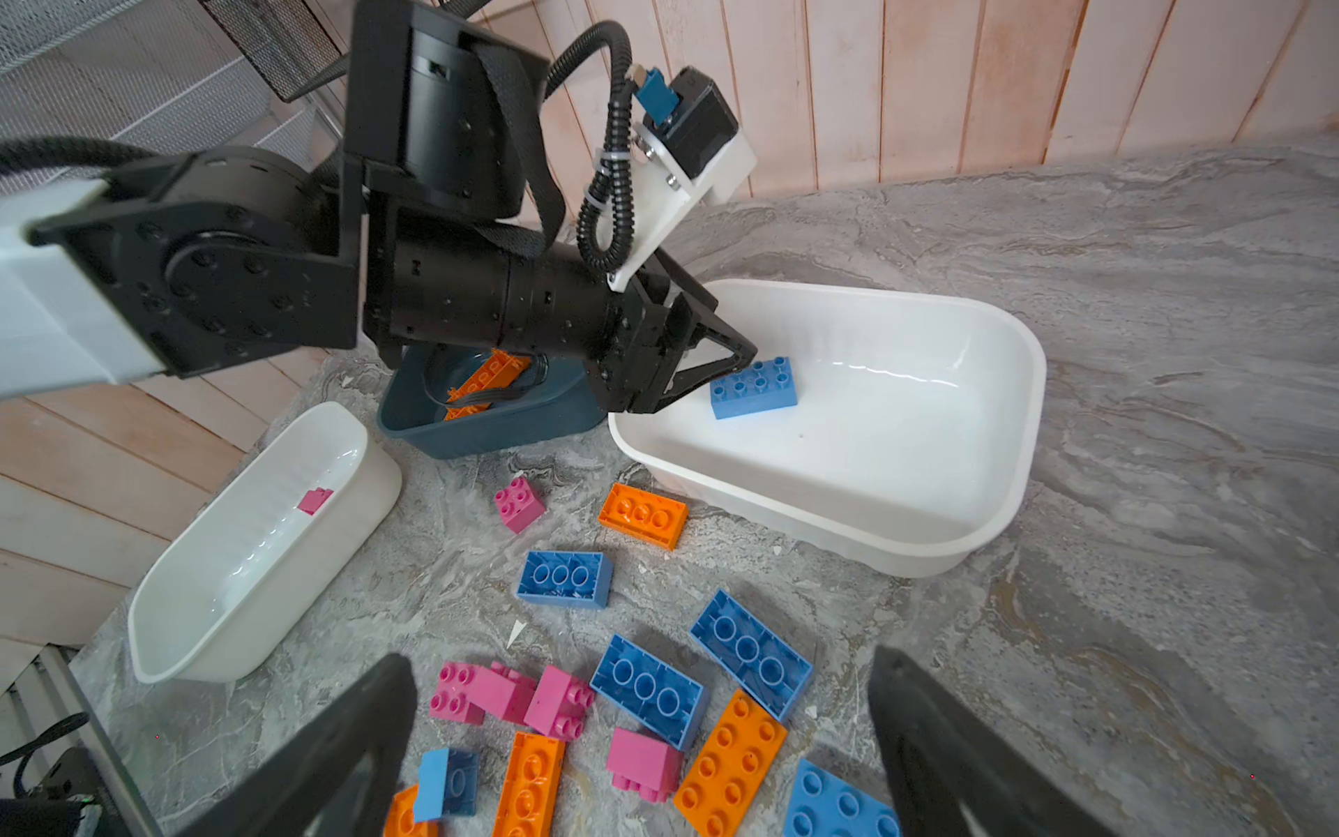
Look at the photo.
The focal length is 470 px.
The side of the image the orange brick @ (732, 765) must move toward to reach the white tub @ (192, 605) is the left.
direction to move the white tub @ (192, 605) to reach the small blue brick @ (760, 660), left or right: right
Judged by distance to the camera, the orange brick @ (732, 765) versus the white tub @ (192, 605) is closer.
